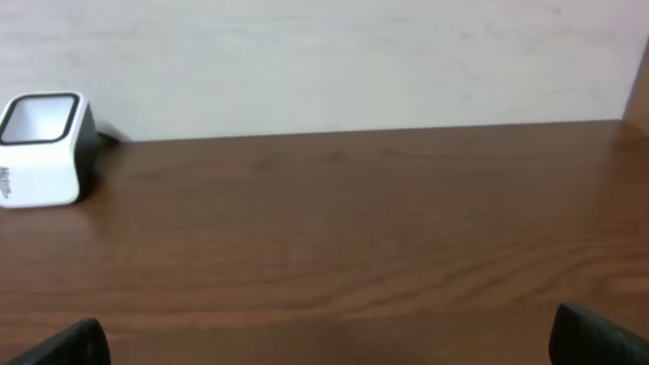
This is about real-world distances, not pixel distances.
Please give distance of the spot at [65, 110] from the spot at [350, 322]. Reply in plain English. The straight-line distance between the spot at [65, 110] and the spot at [350, 322] is 38.5 cm.
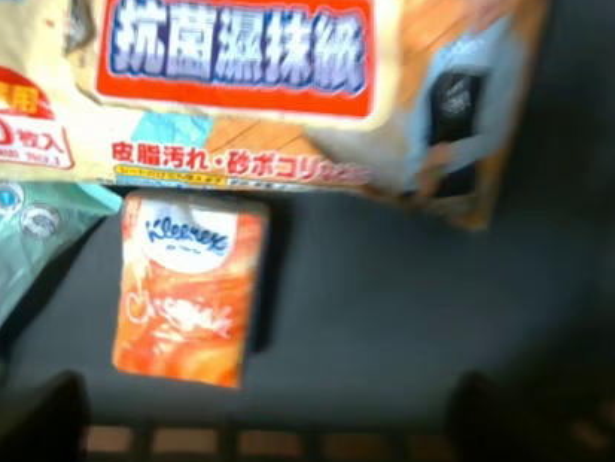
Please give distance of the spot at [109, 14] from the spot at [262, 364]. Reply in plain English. The straight-line distance between the spot at [109, 14] and the spot at [262, 364] is 15.3 cm.
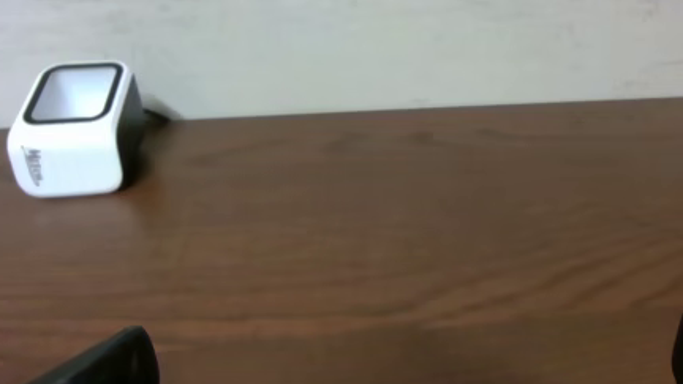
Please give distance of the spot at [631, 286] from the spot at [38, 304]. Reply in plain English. The straight-line distance between the spot at [631, 286] and the spot at [38, 304] is 40.2 cm.
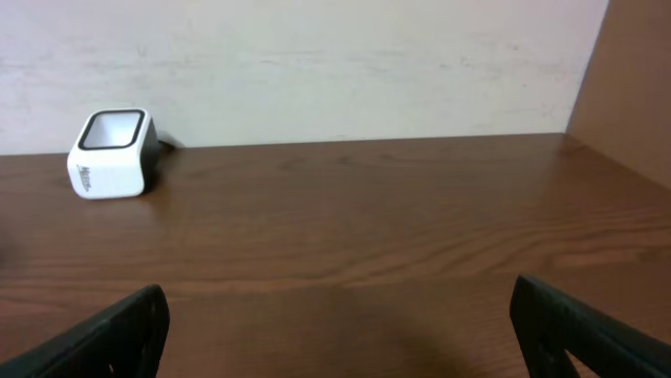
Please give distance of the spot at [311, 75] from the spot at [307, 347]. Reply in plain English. The straight-line distance between the spot at [311, 75] and the spot at [307, 347] is 42.5 cm.
